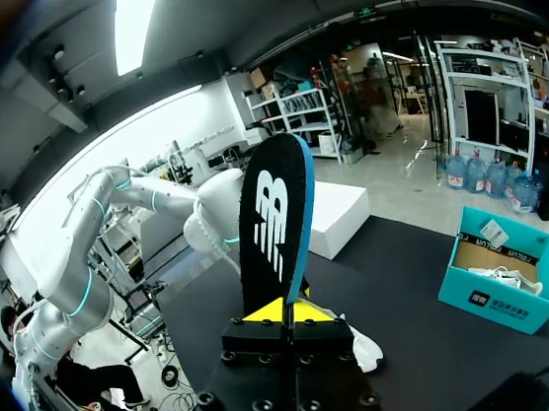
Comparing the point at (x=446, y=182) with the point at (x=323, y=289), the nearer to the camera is the point at (x=323, y=289).
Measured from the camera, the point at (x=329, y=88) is 9.8 ft away.
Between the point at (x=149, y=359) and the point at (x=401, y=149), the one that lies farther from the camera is the point at (x=401, y=149).
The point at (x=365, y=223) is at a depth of 2.7 ft.
